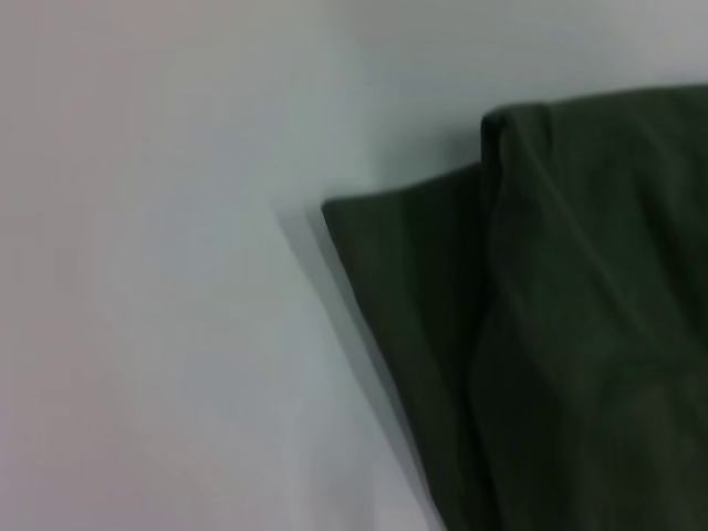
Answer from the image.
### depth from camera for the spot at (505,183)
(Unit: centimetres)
23.0 centimetres.

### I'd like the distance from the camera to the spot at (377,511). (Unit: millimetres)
Somewhere near 210 millimetres.

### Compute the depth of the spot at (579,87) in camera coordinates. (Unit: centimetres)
Looks like 27.6 centimetres.

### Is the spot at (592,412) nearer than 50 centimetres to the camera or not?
Yes

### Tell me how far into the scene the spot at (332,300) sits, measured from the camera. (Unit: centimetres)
It's roughly 22.9 centimetres from the lens.

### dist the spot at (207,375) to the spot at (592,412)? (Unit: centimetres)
Around 11.9 centimetres.

